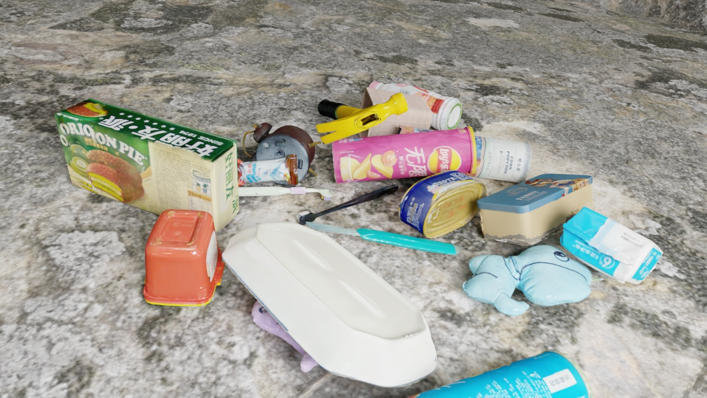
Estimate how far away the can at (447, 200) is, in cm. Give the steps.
Edges: (403, 195), (485, 195)
Actual span parallel to the image plane ~ 11.4 cm
Apparent span = 485 - 403 = 82 px
Focal length ~ 510 px
Depth = focal length * actual span / apparent span = 510 * 11.4 / 82 = 70.9 cm
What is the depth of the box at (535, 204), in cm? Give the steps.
Edges: (481, 230), (591, 187)
Actual span parallel to the image plane ~ 16.5 cm
Apparent span = sqrt((591 - 481)**2 + (230 - 187)**2) = 118 px
Depth = focal length * actual span / apparent span = 510 * 16.5 / 118 = 71.3 cm
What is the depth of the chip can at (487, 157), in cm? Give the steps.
Edges: (398, 132), (531, 150)
Actual span parallel to the image plane ~ 22.1 cm
Apparent span = sqrt((531 - 398)**2 + (150 - 132)**2) = 134 px
Depth = focal length * actual span / apparent span = 510 * 22.1 / 134 = 84.1 cm
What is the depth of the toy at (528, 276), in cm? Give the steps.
Edges: (464, 291), (588, 269)
Actual span parallel to the image plane ~ 15.2 cm
Apparent span = sqrt((588 - 464)**2 + (291 - 269)**2) = 126 px
Depth = focal length * actual span / apparent span = 510 * 15.2 / 126 = 61.5 cm
